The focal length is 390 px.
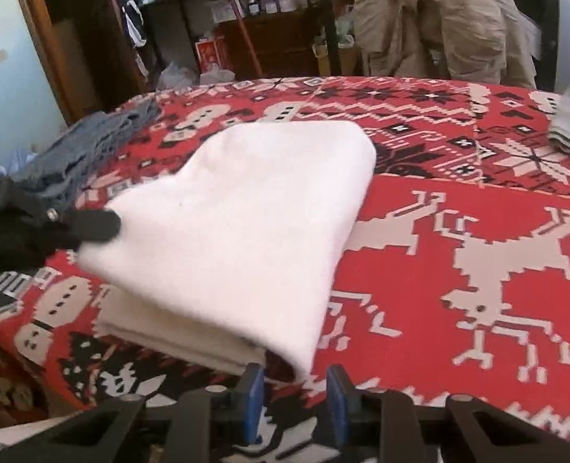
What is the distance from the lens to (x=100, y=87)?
2.488 m

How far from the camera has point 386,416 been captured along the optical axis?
0.076 metres

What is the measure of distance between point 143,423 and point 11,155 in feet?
6.124

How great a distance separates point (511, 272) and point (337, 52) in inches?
63.10

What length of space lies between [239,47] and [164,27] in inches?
30.58

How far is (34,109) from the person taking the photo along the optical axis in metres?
1.584

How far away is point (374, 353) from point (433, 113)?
341 mm

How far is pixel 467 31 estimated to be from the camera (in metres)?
0.851

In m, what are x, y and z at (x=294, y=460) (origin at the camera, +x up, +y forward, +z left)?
(-0.106, 0.159, -0.004)

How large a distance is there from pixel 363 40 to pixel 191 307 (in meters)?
1.174

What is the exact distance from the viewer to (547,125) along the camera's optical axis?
0.379 metres

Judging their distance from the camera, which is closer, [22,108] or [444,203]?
[444,203]

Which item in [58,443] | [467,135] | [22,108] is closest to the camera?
[58,443]

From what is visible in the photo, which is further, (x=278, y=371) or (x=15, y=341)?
(x=15, y=341)

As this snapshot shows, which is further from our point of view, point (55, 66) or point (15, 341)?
point (55, 66)

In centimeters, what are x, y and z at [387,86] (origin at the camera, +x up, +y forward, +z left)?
(22.0, 53.8, -14.9)

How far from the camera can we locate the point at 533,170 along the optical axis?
30.9cm

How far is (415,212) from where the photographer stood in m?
0.287

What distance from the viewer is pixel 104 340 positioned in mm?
241

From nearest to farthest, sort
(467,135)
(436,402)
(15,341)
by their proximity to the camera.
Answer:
1. (436,402)
2. (15,341)
3. (467,135)

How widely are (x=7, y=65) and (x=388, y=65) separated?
5.576 ft

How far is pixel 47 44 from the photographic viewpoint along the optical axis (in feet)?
5.034

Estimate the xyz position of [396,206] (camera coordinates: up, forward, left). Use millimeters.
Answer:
(20, 296, -87)
